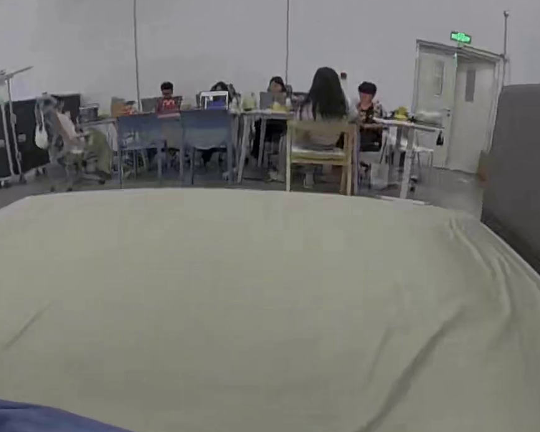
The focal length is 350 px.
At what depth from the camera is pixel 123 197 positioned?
1323 millimetres

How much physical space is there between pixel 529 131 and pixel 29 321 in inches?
52.77

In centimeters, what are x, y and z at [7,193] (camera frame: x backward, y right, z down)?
(-422.3, -369.9, -55.6)

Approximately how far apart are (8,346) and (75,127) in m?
4.183

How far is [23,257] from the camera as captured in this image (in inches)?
31.39

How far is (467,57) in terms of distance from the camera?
5312 mm

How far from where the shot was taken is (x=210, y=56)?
5.732 meters

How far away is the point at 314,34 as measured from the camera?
17.932ft

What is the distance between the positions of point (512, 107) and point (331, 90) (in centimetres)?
180.6

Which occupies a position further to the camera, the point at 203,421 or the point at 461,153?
the point at 461,153

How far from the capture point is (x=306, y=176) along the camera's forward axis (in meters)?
3.753

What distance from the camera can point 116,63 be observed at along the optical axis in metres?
5.886

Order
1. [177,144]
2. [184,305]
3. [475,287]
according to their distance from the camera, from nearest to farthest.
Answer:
1. [184,305]
2. [475,287]
3. [177,144]

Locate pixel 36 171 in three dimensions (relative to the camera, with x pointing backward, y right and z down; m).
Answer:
(-5.331, -3.963, -1.002)

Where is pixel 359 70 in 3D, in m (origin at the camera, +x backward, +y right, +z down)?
(-5.561, 1.429, -2.460)

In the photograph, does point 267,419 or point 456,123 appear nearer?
point 267,419

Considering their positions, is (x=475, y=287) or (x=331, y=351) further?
(x=475, y=287)

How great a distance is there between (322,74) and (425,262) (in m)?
2.221

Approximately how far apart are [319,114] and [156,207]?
1.909 meters

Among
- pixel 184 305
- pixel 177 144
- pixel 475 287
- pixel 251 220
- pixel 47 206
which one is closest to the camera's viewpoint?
pixel 184 305

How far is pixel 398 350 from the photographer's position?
480 mm

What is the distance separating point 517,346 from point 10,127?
5888 millimetres

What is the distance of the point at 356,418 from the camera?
0.357 metres
